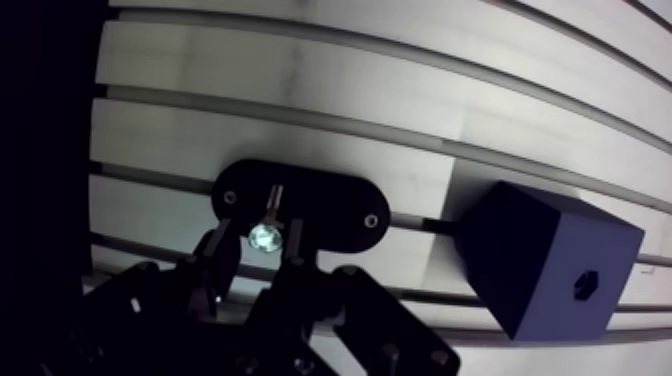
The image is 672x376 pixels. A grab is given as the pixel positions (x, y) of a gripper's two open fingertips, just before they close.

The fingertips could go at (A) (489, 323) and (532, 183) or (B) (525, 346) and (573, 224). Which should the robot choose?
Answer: A

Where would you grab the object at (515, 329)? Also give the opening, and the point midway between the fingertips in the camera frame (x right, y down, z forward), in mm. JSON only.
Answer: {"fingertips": [[493, 324], [547, 186]], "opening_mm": 89, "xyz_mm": [109, 35, 199]}

